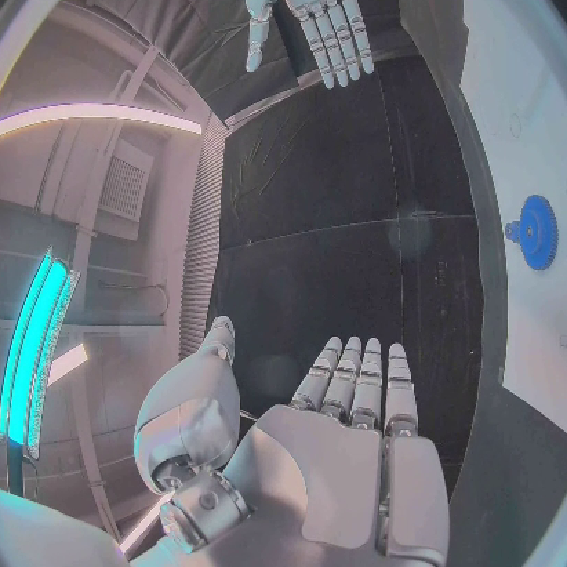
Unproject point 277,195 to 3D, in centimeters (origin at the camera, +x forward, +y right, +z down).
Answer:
(95.2, -2.9, -37.4)

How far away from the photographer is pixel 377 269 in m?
0.684

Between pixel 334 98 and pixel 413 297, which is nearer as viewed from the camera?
pixel 413 297

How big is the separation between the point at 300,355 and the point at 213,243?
0.818 m

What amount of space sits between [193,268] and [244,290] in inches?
21.96

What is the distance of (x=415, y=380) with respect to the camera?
56.4 cm

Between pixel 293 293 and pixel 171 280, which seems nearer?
pixel 293 293

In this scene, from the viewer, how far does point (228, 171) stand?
3.946ft

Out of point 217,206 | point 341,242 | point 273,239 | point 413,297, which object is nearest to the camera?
point 413,297

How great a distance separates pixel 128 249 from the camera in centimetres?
143.7

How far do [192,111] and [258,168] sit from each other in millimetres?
1496

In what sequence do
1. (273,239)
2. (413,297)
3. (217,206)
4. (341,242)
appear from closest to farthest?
(413,297) < (341,242) < (273,239) < (217,206)

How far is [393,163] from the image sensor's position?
67.2 centimetres

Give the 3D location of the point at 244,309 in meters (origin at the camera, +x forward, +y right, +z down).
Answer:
(0.979, -0.206, 0.110)

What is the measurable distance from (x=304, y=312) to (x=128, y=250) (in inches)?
68.31

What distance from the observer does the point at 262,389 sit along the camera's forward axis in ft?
2.845

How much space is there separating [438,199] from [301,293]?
0.666 m

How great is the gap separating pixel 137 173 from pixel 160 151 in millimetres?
384

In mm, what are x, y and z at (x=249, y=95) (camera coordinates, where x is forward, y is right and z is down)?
(1049, -234, -1038)

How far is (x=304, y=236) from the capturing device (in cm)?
85.1

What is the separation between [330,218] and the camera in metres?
0.795

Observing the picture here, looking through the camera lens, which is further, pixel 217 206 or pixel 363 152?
pixel 217 206

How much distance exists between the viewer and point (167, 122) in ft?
4.235
